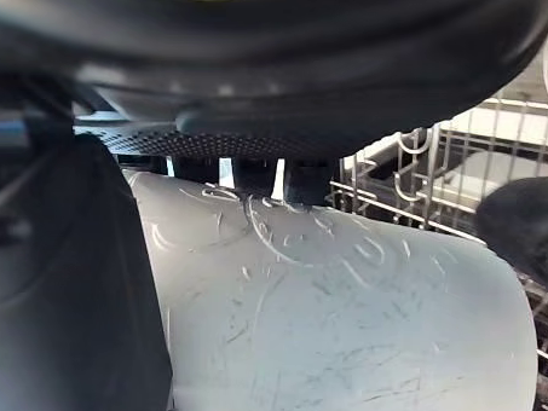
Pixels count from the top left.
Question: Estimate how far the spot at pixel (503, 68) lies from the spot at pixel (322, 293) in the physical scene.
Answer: 57 mm.

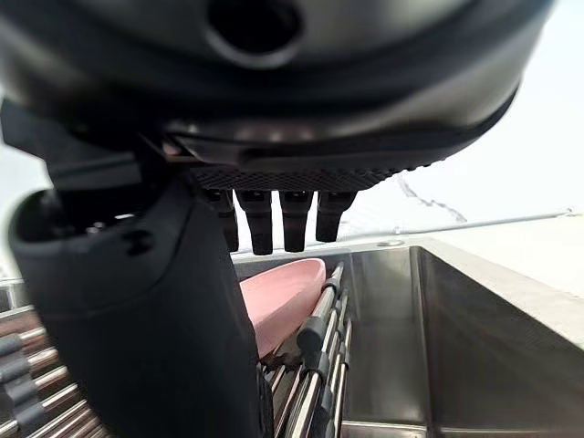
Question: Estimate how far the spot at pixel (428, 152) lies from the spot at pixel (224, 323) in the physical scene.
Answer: 62 mm.

